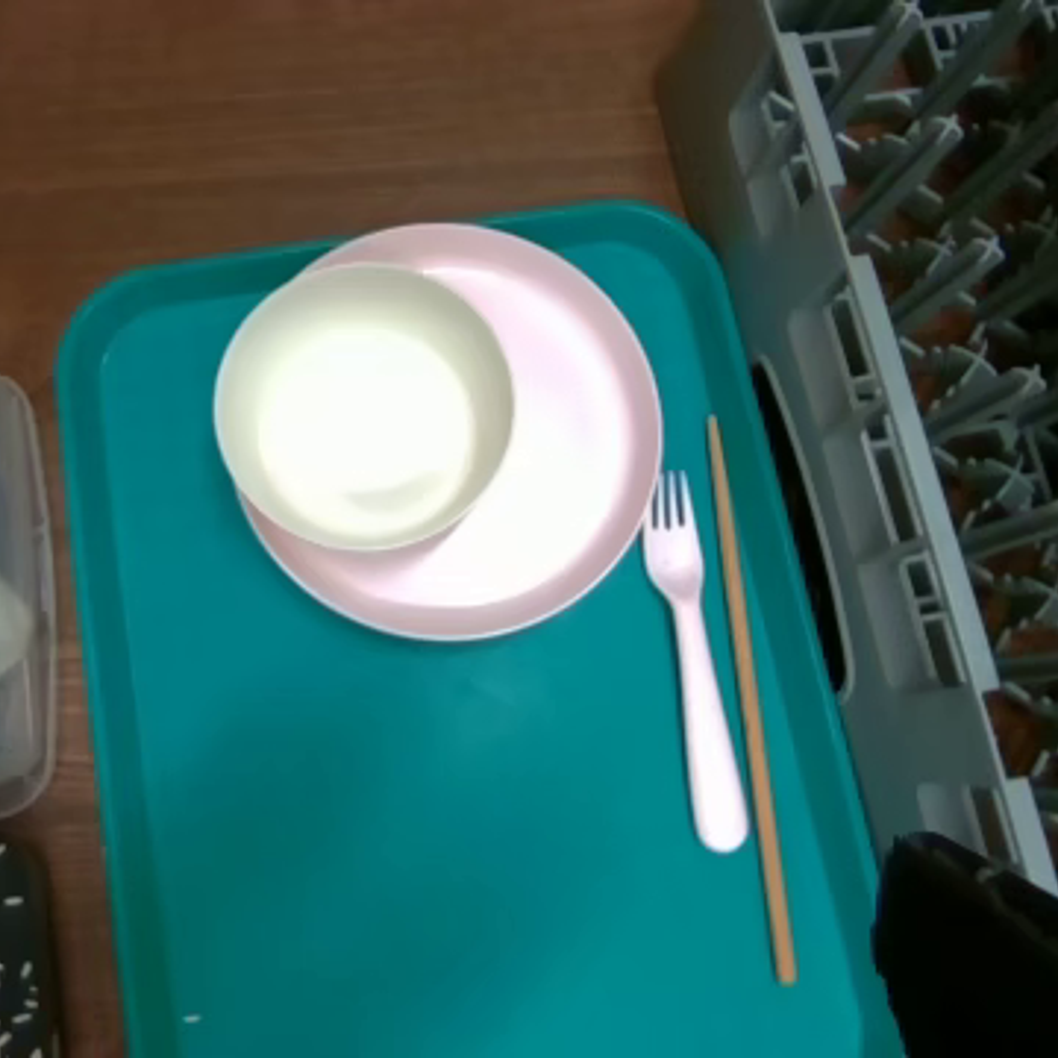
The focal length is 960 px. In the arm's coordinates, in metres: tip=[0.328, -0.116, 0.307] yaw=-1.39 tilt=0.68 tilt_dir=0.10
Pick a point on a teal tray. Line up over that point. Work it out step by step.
Teal tray: pixel (362, 853)
Spot straight below the gripper: (373, 778)
Error right in the image ≈ -0.003 m
Error up in the image ≈ -0.030 m
Image right, in the arm's axes = (cos(yaw), sin(yaw)) = (cos(-1.39), sin(-1.39)) = (0.180, -0.984)
Image up, in the arm's axes = (-sin(yaw), cos(yaw)) = (0.984, 0.180)
Move = error right × image right + error up × image up = -0.003 × (0.180, -0.984) + (-0.030) × (0.984, 0.180) = (-0.030, -0.002) m
Goal = tip + move = (0.328, -0.116) + (-0.030, -0.002) = (0.298, -0.118) m
Distance to move = √((-0.030)² + (-0.002)²) = 0.030 m
Already lined up (within 0.02 m)? 0.030 ≥ 0.02, so no
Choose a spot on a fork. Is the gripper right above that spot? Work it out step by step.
Fork: pixel (695, 662)
Spot straight below the gripper: (373, 778)
Error right in the image ≈ 0.134 m
Error up in the image ≈ 0.049 m
Image right, in the arm's axes = (cos(yaw), sin(yaw)) = (cos(-1.39), sin(-1.39)) = (0.180, -0.984)
Image up, in the arm's axes = (-sin(yaw), cos(yaw)) = (0.984, 0.180)
Move = error right × image right + error up × image up = 0.134 × (0.180, -0.984) + 0.049 × (0.984, 0.180) = (0.072, -0.123) m
Goal = tip + move = (0.328, -0.116) + (0.072, -0.123) = (0.400, -0.239) m
Distance to move = √(0.072² + (-0.123)²) = 0.143 m
Lined up (within 0.02 m)? 0.143 ≥ 0.02, so no
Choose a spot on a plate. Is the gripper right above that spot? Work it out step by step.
Plate: pixel (556, 504)
Spot straight below the gripper: (373, 778)
Error right in the image ≈ 0.077 m
Error up in the image ≈ 0.117 m
Image right, in the arm's axes = (cos(yaw), sin(yaw)) = (cos(-1.39), sin(-1.39)) = (0.180, -0.984)
Image up, in the arm's axes = (-sin(yaw), cos(yaw)) = (0.984, 0.180)
Move = error right × image right + error up × image up = 0.077 × (0.180, -0.984) + 0.117 × (0.984, 0.180) = (0.129, -0.055) m
Goal = tip + move = (0.328, -0.116) + (0.129, -0.055) = (0.457, -0.171) m
Distance to move = √(0.129² + (-0.055)²) = 0.140 m
Lined up (within 0.02 m)? 0.140 ≥ 0.02, so no
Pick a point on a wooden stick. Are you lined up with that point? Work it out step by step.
Wooden stick: pixel (747, 706)
Spot straight below the gripper: (373, 778)
Error right in the image ≈ 0.158 m
Error up in the image ≈ 0.030 m
Image right, in the arm's axes = (cos(yaw), sin(yaw)) = (cos(-1.39), sin(-1.39)) = (0.180, -0.984)
Image up, in the arm's axes = (-sin(yaw), cos(yaw)) = (0.984, 0.180)
Move = error right × image right + error up × image up = 0.158 × (0.180, -0.984) + 0.030 × (0.984, 0.180) = (0.058, -0.150) m
Goal = tip + move = (0.328, -0.116) + (0.058, -0.150) = (0.386, -0.266) m
Distance to move = √(0.058² + (-0.150)²) = 0.161 m
Lined up (within 0.02 m)? 0.161 ≥ 0.02, so no
